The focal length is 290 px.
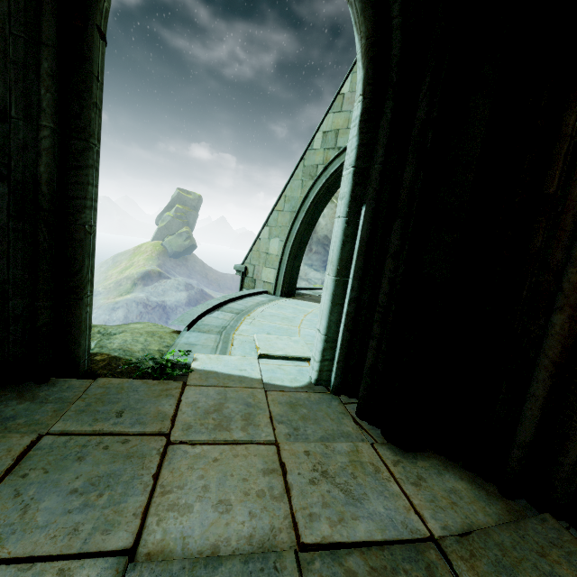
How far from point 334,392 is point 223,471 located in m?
1.54

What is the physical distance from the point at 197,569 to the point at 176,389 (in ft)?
5.22

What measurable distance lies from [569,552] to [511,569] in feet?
1.23

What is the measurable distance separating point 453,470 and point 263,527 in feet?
5.07

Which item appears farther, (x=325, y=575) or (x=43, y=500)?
(x=43, y=500)

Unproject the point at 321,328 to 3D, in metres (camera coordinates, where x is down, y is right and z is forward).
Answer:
(0.45, 0.37, 3.27)

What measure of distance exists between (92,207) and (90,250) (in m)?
0.39

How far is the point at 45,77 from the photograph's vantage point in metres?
2.14

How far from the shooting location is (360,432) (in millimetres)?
2549

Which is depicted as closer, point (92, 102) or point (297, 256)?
point (92, 102)

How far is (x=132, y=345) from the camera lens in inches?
143

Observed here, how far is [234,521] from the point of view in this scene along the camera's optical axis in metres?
1.58

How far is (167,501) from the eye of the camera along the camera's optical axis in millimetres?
1637

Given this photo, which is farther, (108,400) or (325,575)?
(108,400)

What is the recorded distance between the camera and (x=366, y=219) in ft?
9.32

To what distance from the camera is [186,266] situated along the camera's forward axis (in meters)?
68.6

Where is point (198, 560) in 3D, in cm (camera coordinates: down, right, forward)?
(125, -41, 133)

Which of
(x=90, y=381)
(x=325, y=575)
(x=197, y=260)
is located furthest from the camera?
(x=197, y=260)

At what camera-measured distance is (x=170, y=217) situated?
69.9m

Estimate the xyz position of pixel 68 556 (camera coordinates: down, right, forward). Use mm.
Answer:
(1205, -986, 1296)

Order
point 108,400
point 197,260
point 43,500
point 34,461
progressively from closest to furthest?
point 43,500, point 34,461, point 108,400, point 197,260

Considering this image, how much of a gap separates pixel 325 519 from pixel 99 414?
1783mm

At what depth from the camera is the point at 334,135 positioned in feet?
23.5
